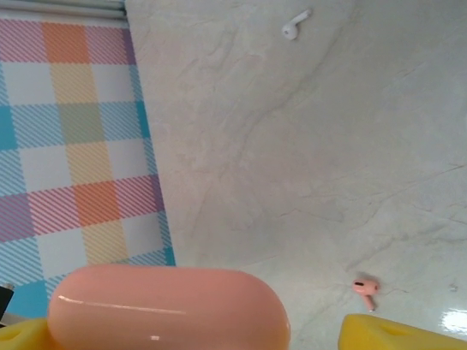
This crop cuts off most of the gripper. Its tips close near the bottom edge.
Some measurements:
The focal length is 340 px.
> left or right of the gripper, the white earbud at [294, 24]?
right
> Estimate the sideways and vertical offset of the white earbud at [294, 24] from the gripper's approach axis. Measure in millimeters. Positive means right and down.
[98, -89]
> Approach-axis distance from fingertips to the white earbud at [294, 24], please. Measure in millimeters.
316
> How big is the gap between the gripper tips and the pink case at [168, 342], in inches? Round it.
1
